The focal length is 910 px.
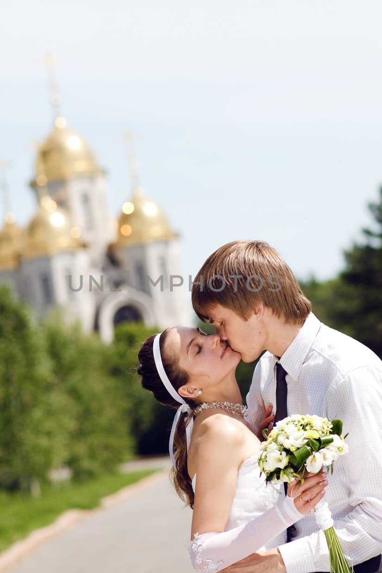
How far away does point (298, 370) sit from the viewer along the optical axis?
11.1 feet

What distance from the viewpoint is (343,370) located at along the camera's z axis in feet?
10.5

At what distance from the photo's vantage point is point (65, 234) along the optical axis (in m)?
60.3

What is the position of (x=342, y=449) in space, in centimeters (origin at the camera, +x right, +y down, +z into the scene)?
(49, 53, 297)

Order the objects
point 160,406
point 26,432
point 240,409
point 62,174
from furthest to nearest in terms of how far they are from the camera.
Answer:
point 62,174
point 160,406
point 26,432
point 240,409

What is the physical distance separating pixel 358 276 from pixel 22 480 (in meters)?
25.1

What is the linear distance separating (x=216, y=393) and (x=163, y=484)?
22760 mm

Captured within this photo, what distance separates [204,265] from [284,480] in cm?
84

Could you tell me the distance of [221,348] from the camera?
11.9ft

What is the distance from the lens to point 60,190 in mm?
65412

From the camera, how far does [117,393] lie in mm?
36444

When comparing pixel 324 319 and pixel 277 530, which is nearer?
pixel 277 530

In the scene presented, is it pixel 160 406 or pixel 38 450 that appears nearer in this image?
pixel 38 450

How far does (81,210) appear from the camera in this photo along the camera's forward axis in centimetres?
6582

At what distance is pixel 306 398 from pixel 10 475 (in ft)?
78.9

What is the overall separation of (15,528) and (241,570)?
13.5 meters

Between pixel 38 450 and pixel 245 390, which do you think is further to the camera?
pixel 38 450

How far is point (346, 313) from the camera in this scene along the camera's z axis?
46.7 m

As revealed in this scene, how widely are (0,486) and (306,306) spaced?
2708 centimetres

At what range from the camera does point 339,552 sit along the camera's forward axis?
305 cm

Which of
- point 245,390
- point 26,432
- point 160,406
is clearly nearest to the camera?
point 245,390

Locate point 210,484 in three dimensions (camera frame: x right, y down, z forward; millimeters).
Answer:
(73, 722, 3348)

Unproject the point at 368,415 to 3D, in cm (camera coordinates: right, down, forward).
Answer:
(60, 44, 312)
